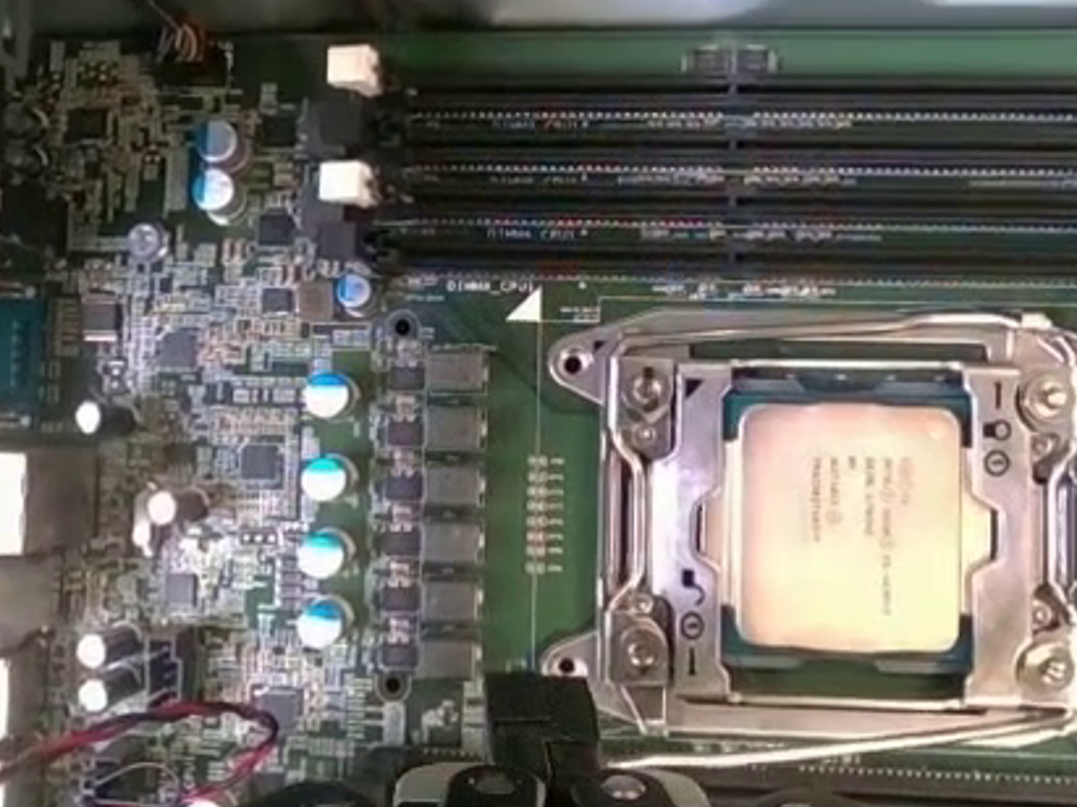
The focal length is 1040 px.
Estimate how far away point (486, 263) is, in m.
0.191
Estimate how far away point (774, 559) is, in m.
0.178
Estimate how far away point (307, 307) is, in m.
0.193
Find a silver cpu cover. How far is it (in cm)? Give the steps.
Pixel: (834, 491)
Opposite edges: (838, 736), (841, 317)
Span in pixels = sqrt((841 - 838)^2 + (736 - 317)^2) = 419 px
Actual span ≈ 7.4 cm
Depth = focal length * actual span / span in pixels = 1040 * 7.4 / 419 = 18.4 cm
